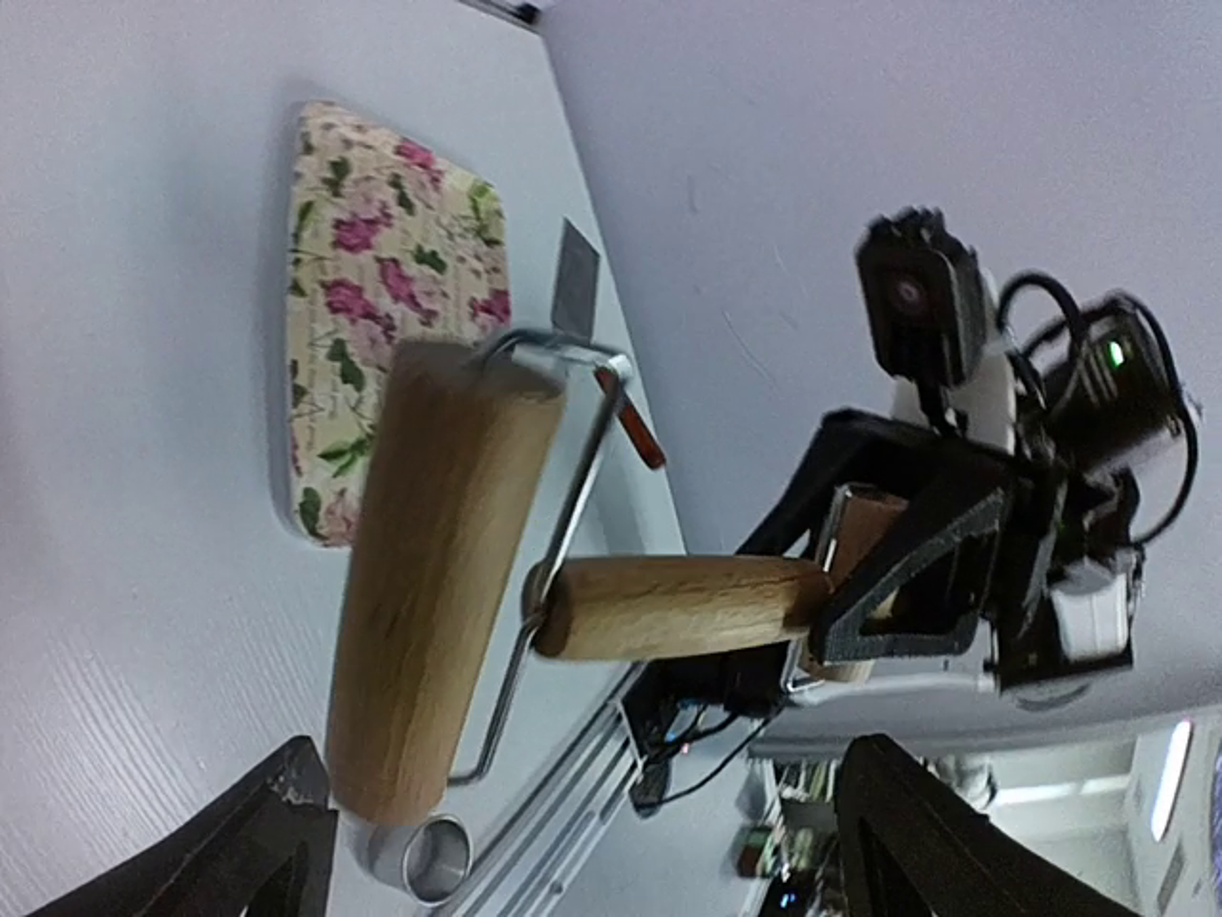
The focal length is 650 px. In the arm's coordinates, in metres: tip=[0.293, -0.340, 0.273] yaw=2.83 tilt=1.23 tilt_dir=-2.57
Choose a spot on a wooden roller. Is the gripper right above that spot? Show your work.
Wooden roller: at (464, 428)
Where the gripper would land: (402, 753)
Offset right in the picture: about -0.024 m (measured in the arm's xy plane; from this camera angle, the point appears right of the landing spot)
Offset up in the picture: about 0.052 m
Picture right, in the arm's axes = (cos(yaw), sin(yaw)) = (cos(2.83), sin(2.83)) = (-0.952, 0.307)
Picture up, in the arm's axes = (-sin(yaw), cos(yaw)) = (-0.307, -0.952)
Move = offset right * picture right + offset up * picture up = -0.024 * (-0.952, 0.307) + 0.052 * (-0.307, -0.952) = (0.007, -0.057) m
Target = tip + move = (0.293, -0.340) + (0.007, -0.057) = (0.300, -0.397) m
Length of the move = sqrt(0.007^2 + (-0.057)^2) = 0.057 m
Lined up (within 0.02 m)? 0.057 >= 0.02, so no
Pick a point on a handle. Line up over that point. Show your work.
Handle: at (617, 606)
Where the gripper would land: (402, 753)
Offset right in the picture: about 0.031 m
Offset up in the picture: about 0.032 m
Picture right, in the arm's axes = (cos(yaw), sin(yaw)) = (cos(2.83), sin(2.83)) = (-0.952, 0.307)
Picture up, in the arm's axes = (-sin(yaw), cos(yaw)) = (-0.307, -0.952)
Move = offset right * picture right + offset up * picture up = 0.031 * (-0.952, 0.307) + 0.032 * (-0.307, -0.952) = (-0.039, -0.021) m
Target = tip + move = (0.293, -0.340) + (-0.039, -0.021) = (0.254, -0.361) m
Length of the move = sqrt((-0.039)^2 + (-0.021)^2) = 0.044 m
Already lined up (within 0.02 m)? 0.044 >= 0.02, so no
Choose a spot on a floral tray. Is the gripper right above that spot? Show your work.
Floral tray: at (396, 234)
Where the gripper would land: (402, 753)
Offset right in the picture: about 0.143 m
Offset up in the picture: about 0.314 m
Picture right, in the arm's axes = (cos(yaw), sin(yaw)) = (cos(2.83), sin(2.83)) = (-0.952, 0.307)
Picture up, in the arm's axes = (-sin(yaw), cos(yaw)) = (-0.307, -0.952)
Move = offset right * picture right + offset up * picture up = 0.143 * (-0.952, 0.307) + 0.314 * (-0.307, -0.952) = (-0.233, -0.255) m
Target = tip + move = (0.293, -0.340) + (-0.233, -0.255) = (0.060, -0.595) m
Length of the move = sqrt((-0.233)^2 + (-0.255)^2) = 0.345 m
Lined up (within 0.02 m)? 0.345 >= 0.02, so no
